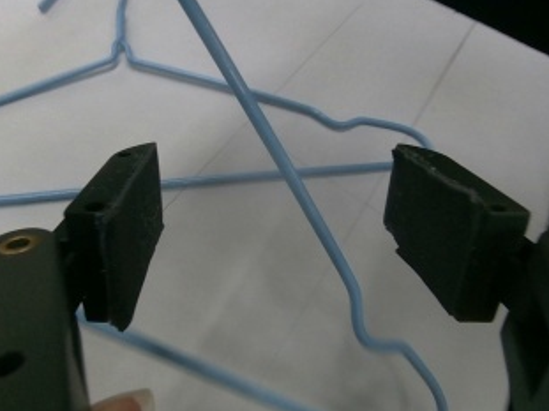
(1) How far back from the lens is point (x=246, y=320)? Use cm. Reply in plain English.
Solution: Relative to the camera, point (x=246, y=320) sits at a depth of 18.9 cm.
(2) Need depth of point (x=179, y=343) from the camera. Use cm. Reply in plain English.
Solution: The distance between the lens and point (x=179, y=343) is 17.7 cm.
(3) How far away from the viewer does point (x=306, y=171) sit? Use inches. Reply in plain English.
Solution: The camera is separated from point (x=306, y=171) by 9.5 in.
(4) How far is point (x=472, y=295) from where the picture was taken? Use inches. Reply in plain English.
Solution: Seen from the camera, point (x=472, y=295) lies at a depth of 3.5 in.
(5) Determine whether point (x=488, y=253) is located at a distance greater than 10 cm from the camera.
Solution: No.
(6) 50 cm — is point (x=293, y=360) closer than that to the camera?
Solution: Yes.
